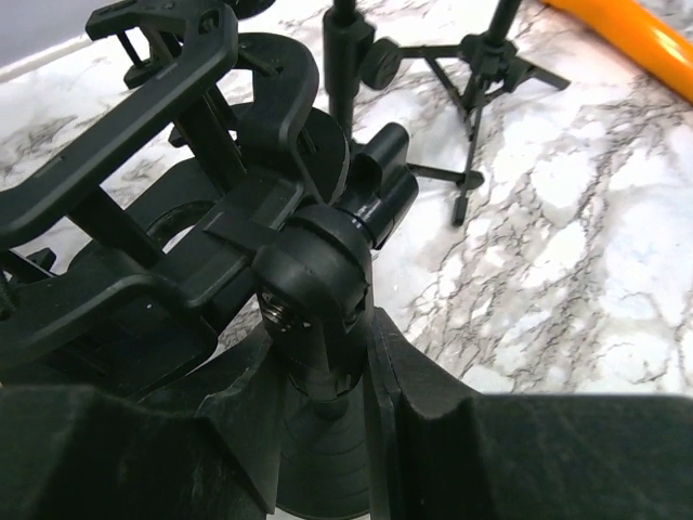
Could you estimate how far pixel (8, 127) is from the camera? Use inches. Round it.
14 in
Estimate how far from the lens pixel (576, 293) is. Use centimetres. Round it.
31 cm
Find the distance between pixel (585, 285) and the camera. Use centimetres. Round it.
31 cm
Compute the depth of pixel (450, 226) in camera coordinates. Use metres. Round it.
0.32 m
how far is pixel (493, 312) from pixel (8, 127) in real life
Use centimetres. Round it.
41 cm
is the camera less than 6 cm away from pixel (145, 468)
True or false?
True
